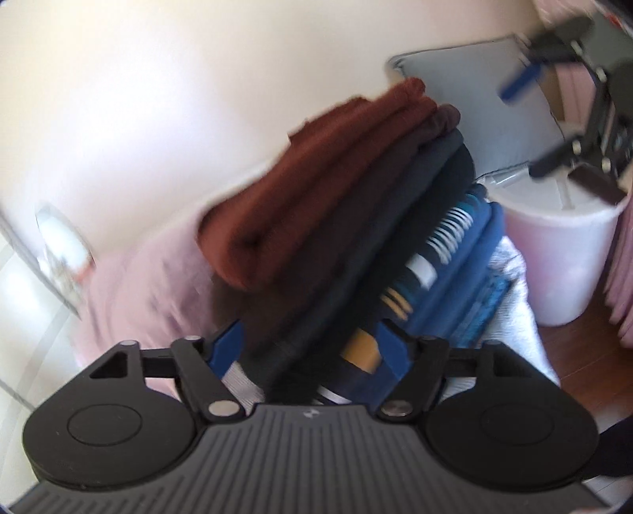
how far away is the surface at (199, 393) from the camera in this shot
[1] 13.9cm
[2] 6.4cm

2

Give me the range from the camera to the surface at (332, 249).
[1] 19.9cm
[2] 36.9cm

1

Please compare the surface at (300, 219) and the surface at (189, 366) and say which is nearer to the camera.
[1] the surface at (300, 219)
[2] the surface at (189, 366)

2

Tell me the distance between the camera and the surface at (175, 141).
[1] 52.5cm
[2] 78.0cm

2

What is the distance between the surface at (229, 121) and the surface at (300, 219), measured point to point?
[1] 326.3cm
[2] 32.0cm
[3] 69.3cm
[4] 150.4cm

3

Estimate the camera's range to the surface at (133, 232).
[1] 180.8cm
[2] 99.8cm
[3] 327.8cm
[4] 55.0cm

2

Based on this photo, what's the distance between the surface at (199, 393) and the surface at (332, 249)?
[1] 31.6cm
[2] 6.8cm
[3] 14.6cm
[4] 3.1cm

3

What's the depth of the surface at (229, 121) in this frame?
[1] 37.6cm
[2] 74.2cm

2

